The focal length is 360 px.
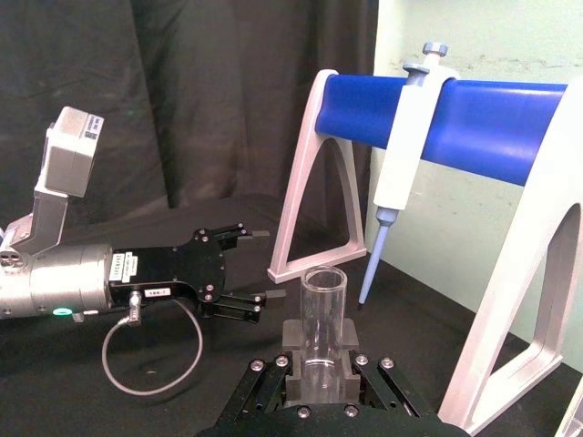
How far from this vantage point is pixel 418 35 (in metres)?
0.731

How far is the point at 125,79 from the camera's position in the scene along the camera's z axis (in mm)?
610

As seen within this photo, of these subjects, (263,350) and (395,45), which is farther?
(395,45)

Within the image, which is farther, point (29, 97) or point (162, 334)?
point (29, 97)

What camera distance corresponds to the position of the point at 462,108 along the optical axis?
285mm

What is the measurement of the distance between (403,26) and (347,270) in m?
0.552

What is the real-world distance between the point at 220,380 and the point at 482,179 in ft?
1.986

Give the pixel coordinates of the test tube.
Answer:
(324, 313)

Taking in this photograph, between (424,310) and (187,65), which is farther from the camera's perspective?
(187,65)

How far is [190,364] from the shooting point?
0.368m

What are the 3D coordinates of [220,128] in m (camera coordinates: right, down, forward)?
(-0.144, -0.185, 0.735)

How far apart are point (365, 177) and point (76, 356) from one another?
709mm

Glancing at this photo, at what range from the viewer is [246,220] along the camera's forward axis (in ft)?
2.263

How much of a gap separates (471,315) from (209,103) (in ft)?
1.912

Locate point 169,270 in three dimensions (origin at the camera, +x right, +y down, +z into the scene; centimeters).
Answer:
(-10.7, 4.6, 31.6)

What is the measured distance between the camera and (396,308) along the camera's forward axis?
0.460m

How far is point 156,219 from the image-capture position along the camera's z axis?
0.693 m

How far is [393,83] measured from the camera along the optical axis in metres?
0.347
